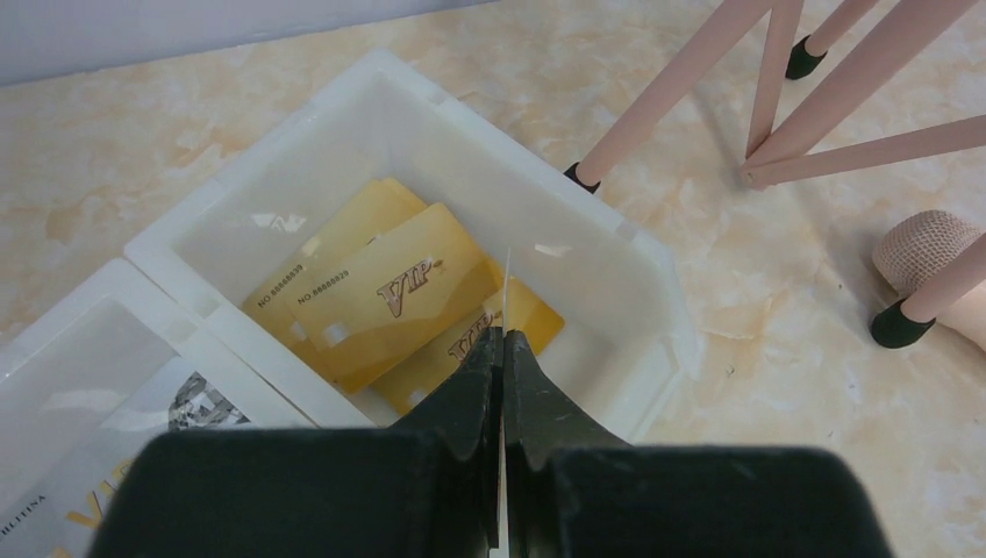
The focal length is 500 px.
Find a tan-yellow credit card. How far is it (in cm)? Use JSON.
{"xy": [378, 302], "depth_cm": 22.3}
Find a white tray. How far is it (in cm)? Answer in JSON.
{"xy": [381, 127], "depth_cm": 21.9}
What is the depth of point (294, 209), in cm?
20.7
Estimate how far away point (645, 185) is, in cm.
28.6
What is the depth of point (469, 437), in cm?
7.3
